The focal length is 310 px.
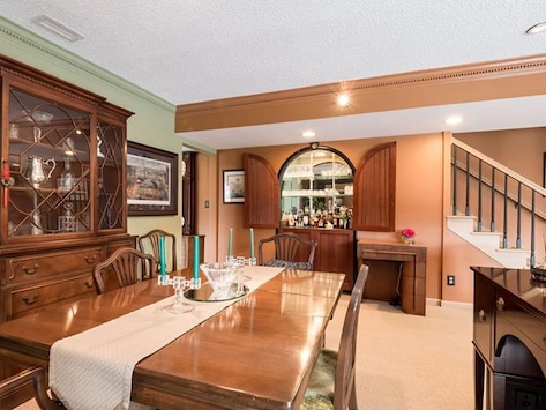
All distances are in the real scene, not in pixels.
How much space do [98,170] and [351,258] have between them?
3.29 metres

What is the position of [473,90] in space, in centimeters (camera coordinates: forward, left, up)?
(295, -180, 102)

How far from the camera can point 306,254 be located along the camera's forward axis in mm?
4431

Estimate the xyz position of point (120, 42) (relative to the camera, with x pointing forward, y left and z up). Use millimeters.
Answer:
(2375, 1186, 1256)

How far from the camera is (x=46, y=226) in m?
2.13

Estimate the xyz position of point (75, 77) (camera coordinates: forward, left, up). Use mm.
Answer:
(2586, 1693, 1081)

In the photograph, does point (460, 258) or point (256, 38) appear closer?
point (256, 38)

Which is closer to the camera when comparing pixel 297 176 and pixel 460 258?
pixel 460 258

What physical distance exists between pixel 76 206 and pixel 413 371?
2.94 metres

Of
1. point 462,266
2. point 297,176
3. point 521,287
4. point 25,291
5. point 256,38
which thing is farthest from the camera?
point 297,176

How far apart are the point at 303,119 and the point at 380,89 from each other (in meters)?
0.81

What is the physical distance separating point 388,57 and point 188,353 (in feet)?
9.06

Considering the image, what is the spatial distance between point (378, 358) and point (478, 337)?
1.06 meters

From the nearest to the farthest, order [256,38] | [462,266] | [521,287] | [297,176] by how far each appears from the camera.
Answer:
[521,287] < [256,38] < [462,266] < [297,176]

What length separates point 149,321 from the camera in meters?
1.24

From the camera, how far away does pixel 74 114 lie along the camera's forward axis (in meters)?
2.34

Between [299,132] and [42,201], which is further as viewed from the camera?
[299,132]

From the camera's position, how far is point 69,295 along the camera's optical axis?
6.98 feet

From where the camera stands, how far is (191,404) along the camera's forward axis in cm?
83

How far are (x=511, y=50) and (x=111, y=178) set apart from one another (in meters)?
3.53

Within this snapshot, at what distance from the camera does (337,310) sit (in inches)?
151

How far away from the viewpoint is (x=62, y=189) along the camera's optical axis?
228cm

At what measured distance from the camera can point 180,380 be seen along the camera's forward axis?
2.73 feet
